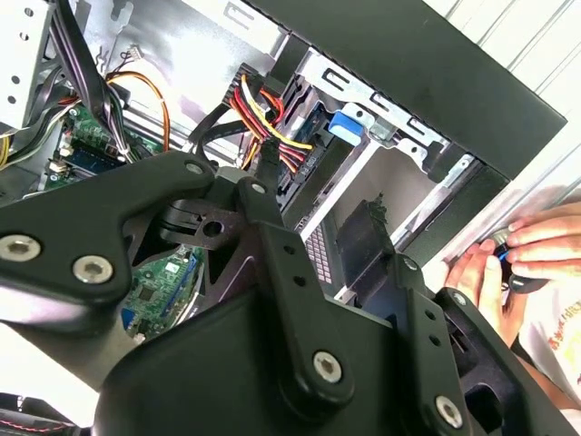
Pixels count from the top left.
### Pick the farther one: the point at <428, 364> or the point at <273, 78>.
point at <273, 78>

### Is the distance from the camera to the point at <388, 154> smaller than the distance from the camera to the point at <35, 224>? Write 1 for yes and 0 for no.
0

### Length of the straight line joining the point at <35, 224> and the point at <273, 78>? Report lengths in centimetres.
11.5

